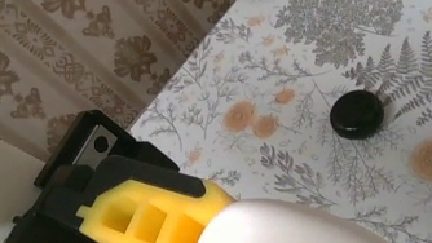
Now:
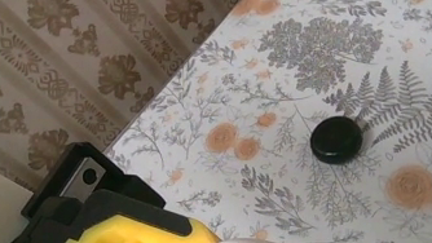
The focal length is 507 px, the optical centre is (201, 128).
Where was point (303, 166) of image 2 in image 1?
[323, 142]
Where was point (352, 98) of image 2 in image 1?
[372, 72]
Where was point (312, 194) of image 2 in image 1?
[333, 170]
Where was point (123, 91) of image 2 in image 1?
[139, 73]
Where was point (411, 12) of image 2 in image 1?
out of view
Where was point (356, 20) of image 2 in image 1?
out of view
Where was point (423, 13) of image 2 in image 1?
out of view
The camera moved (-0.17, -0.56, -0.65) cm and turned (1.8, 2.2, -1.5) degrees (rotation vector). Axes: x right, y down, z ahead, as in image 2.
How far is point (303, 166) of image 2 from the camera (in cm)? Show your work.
Match in image 1: (323, 142)
Lens distortion: small
Corrected for the turn = (323, 142) rotated by (-1.8, -2.2, 1.5) degrees = (302, 161)
Shift in y = 161 - 166 = -5 px, too small to triangulate
Estimated depth ≈ 49.4 cm
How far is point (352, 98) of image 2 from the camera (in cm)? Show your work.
Match in image 1: (372, 72)
Lens distortion: small
Corrected for the turn = (372, 72) rotated by (-1.8, -2.2, 1.5) degrees = (351, 93)
Shift in y = 93 - 98 = -5 px, too small to triangulate
Estimated depth ≈ 50.9 cm
